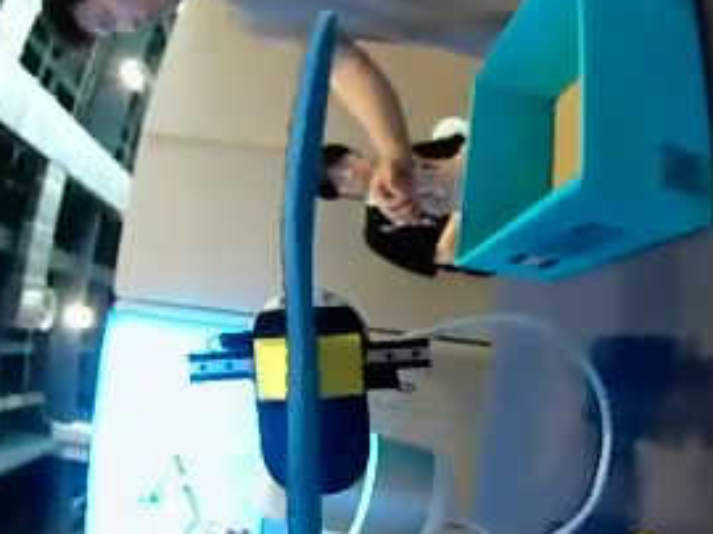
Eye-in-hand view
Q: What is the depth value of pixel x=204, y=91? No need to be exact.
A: 212 centimetres.
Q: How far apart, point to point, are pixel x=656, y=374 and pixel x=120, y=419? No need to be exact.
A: 177 centimetres.
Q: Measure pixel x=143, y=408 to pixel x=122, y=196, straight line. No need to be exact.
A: 418 centimetres.
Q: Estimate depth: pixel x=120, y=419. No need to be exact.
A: 177 centimetres.
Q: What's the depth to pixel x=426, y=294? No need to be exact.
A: 211 centimetres.
